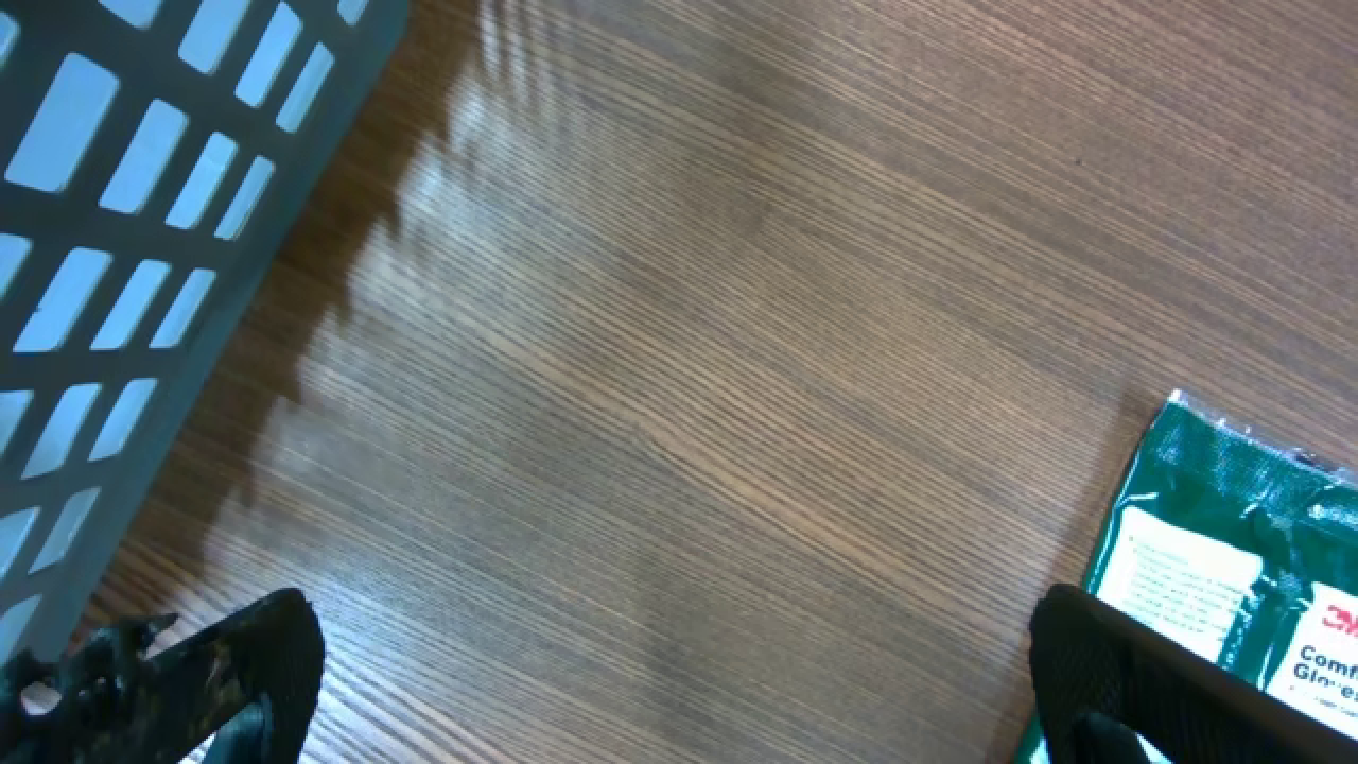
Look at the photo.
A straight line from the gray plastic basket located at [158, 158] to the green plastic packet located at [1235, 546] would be 13.9in long.
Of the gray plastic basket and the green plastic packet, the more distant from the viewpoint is the green plastic packet.
